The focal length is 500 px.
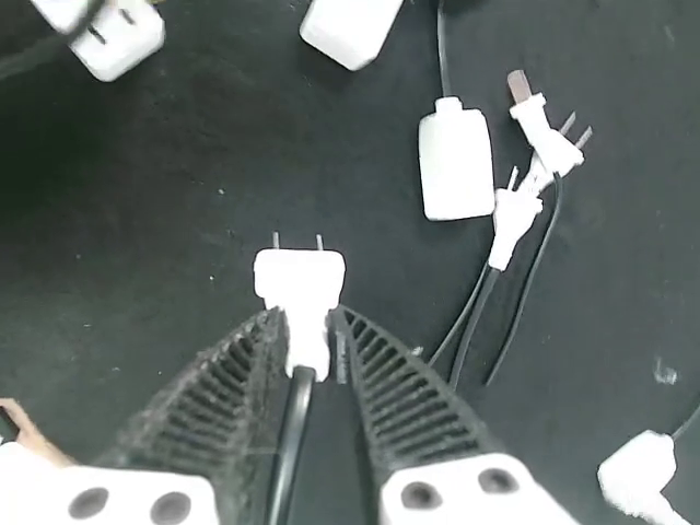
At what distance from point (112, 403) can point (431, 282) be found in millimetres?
159

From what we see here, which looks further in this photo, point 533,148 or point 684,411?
point 684,411

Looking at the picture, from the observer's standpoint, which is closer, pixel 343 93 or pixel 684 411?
pixel 343 93

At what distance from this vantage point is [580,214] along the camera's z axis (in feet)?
0.95

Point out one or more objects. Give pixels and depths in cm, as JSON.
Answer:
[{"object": "slotted white block", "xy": [111, 38], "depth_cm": 17.8}, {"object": "white two-prong plug", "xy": [300, 276], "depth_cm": 13.4}]

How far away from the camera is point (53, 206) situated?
19.2 centimetres

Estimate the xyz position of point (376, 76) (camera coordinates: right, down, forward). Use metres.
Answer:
(0.015, -0.084, 0.232)

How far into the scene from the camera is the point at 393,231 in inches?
9.72

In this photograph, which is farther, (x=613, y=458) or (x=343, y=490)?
(x=613, y=458)

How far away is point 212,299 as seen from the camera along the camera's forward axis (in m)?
0.22

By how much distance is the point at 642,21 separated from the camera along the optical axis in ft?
0.94

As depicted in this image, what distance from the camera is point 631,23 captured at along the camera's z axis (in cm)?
28.4

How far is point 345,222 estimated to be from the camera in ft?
0.78

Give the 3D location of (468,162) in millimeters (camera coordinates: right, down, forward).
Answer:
(59, -45, 237)

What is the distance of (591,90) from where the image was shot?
28.0 centimetres

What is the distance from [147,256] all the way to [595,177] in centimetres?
24.6

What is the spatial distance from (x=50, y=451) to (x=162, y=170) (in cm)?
12.3

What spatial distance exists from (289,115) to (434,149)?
0.07m
